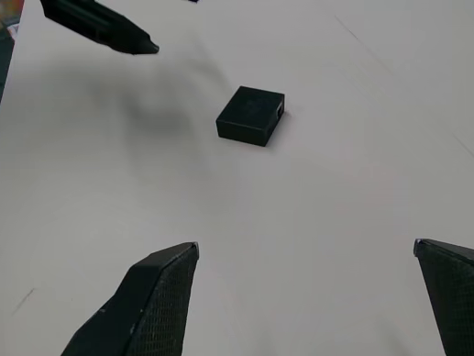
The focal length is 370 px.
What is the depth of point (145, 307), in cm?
6.5
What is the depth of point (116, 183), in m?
0.270
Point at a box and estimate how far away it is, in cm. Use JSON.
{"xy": [250, 116], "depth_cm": 29.7}
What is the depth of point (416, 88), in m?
0.340
